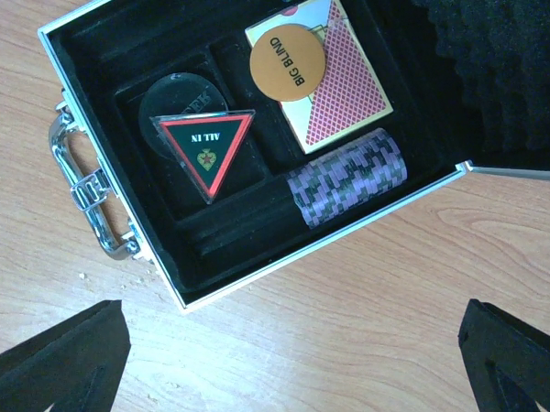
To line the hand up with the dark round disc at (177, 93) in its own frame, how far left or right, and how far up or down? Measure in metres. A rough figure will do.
left 0.08, up 0.03
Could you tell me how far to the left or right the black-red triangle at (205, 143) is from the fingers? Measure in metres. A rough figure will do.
left 0.06
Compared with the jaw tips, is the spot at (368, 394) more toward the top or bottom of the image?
bottom
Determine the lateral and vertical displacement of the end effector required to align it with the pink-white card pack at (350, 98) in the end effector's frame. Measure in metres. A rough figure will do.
right 0.03, up 0.03
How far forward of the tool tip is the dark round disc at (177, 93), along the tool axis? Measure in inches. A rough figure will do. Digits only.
7
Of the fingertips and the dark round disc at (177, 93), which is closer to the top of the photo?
the dark round disc at (177, 93)
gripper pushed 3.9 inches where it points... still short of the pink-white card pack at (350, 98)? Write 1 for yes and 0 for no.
1
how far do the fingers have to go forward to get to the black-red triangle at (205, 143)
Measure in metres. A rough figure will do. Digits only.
0.16
